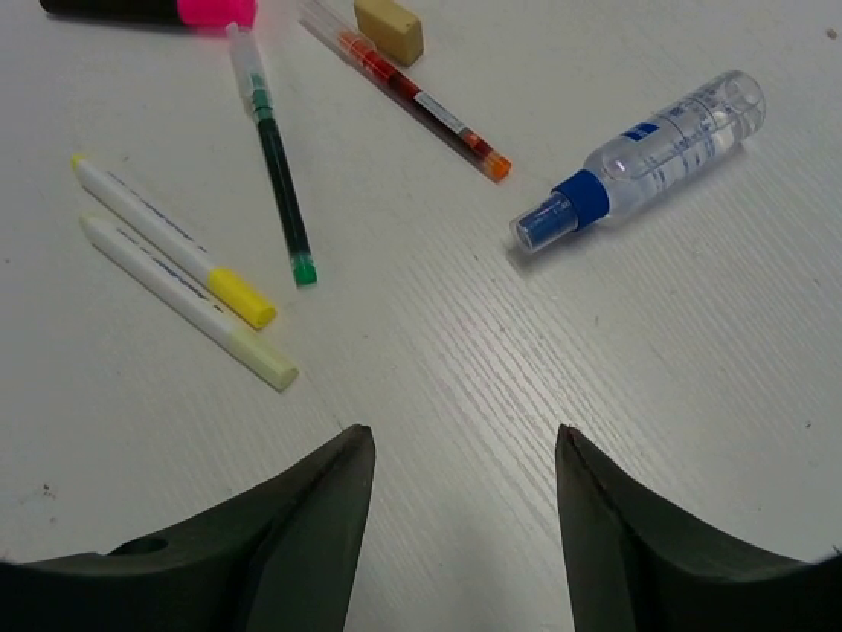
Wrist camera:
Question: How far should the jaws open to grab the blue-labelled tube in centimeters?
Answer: 3.1 cm

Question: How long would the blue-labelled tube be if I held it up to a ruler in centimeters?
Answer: 13.3 cm

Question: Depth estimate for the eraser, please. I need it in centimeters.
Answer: 28.4 cm

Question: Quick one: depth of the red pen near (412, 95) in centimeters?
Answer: 28.7 cm

